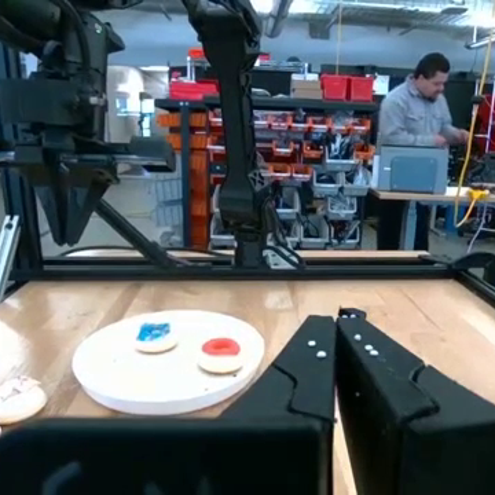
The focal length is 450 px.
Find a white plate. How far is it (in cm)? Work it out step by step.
Position in the image: (136, 382)
Endpoints: (73, 363), (259, 363)
Size in pixels = 259 − 73 = 186 px
Physical size ≈ 18.2 cm
Depth = focal length × physical size / size in pixels = 450 × 18.2 / 186 = 44.0 cm
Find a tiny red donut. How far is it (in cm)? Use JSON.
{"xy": [219, 345], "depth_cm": 47.2}
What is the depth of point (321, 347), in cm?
8.3
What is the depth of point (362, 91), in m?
2.50
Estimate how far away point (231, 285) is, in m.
0.72
